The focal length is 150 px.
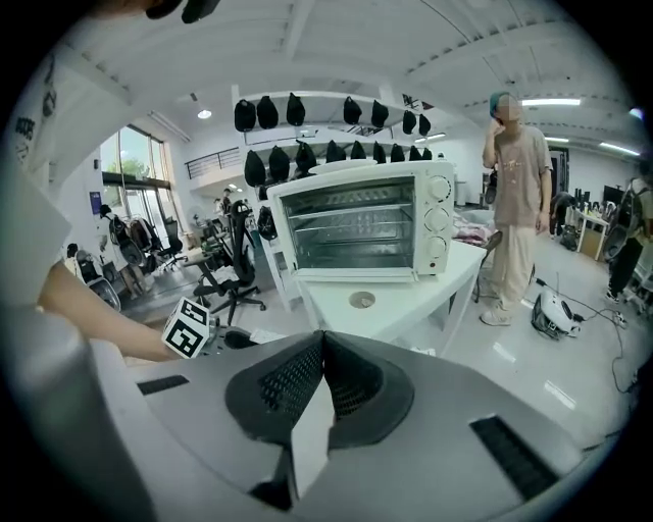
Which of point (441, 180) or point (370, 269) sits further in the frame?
point (370, 269)

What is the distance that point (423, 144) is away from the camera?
4.833 feet

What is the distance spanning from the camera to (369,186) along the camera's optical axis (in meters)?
0.333

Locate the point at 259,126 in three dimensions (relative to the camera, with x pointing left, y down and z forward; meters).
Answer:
(0.528, -1.019, 0.941)

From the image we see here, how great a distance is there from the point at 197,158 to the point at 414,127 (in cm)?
801.9

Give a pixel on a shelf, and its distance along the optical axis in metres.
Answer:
(328,112), 1.277 metres

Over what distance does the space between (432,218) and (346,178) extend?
19.9cm

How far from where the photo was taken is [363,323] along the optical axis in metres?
0.271

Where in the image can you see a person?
(518,205)

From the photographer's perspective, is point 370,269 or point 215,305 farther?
point 215,305

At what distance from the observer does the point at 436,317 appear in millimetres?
1042

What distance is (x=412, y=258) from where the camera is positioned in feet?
1.123

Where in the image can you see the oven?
[361, 220]

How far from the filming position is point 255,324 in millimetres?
1411

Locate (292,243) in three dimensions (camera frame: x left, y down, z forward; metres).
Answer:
(0.100, -0.040, 0.437)

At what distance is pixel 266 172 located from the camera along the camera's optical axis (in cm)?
99.2

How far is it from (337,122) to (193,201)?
23.703 ft

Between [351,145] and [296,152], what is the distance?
50.3 centimetres

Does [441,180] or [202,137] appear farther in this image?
[202,137]

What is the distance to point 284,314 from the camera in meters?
1.499
